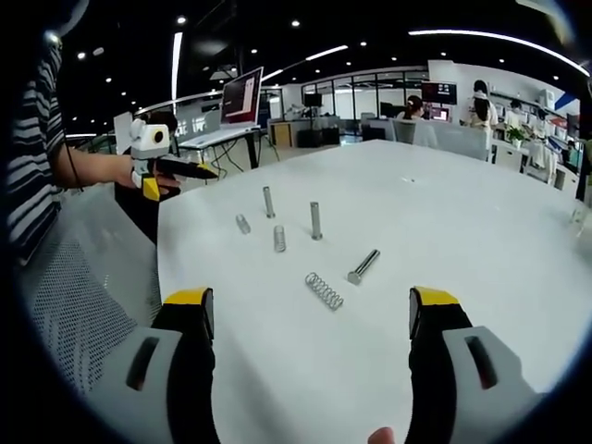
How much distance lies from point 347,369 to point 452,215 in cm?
38.9

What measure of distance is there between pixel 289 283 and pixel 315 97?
5.432 m

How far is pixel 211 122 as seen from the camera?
14.929 feet

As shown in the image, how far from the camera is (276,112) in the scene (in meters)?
5.404

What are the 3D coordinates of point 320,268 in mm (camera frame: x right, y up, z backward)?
(22, -75, -254)

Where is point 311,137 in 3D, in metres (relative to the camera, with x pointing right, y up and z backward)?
(0.186, 1.923, -4.749)

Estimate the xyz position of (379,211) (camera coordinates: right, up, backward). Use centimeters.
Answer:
(15.9, 0.3, -39.1)

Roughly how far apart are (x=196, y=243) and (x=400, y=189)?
0.528 m

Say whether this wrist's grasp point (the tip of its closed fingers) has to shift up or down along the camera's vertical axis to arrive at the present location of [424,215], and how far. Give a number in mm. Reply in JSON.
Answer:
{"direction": "up", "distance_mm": 57}

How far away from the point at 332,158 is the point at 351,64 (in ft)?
18.866

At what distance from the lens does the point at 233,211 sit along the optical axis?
17.41 inches

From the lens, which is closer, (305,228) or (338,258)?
(338,258)

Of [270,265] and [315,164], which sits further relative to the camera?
[315,164]

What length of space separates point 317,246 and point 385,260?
0.344 feet

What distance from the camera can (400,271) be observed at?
22.9 cm

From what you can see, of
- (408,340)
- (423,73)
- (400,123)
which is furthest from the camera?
(423,73)

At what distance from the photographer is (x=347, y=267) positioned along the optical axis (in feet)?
0.821

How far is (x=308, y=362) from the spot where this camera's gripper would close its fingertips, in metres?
0.071

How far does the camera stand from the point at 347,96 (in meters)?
5.099

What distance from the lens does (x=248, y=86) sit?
2.206ft

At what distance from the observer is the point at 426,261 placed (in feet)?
0.777

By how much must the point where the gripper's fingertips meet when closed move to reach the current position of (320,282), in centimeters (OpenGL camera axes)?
(1.6, -2.4, -10.4)

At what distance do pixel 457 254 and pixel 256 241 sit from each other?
33.4 cm

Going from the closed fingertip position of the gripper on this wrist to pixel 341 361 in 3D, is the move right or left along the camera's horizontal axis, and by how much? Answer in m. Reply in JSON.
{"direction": "right", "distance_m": 0.029}

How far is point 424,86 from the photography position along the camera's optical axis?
119.14 inches

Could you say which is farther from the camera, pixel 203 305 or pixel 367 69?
pixel 367 69

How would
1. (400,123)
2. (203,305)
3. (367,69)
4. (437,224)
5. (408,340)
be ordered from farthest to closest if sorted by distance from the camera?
1. (367,69)
2. (400,123)
3. (437,224)
4. (408,340)
5. (203,305)
